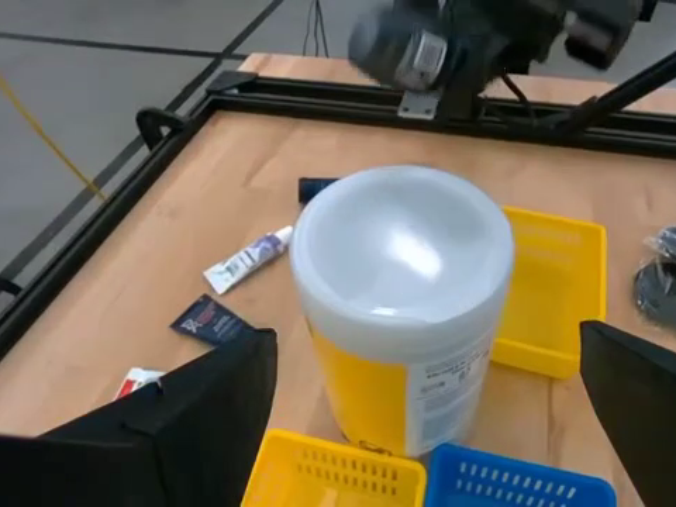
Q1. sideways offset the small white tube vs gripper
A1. To be in line with the small white tube, the fingertips should slide 0.167 m to the left.

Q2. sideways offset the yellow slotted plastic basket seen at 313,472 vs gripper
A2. To be in line with the yellow slotted plastic basket seen at 313,472, the fingertips should slide 0.062 m to the left.

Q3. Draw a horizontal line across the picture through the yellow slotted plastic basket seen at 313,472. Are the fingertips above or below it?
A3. The fingertips appear above the yellow slotted plastic basket seen at 313,472 in the picture.

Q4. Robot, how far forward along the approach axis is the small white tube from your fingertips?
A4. In the pointing direction, the distance still to close between the jaws and the small white tube is 0.337 m.

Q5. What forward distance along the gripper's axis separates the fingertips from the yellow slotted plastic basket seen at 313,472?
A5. The gripper's remaining advance to be level with the yellow slotted plastic basket seen at 313,472 is 0.162 m.

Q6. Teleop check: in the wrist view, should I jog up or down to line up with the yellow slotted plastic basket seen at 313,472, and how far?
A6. On the wrist cam picture, the yellow slotted plastic basket seen at 313,472 is away from where the fingers aim, vertically, by 0.205 m down.

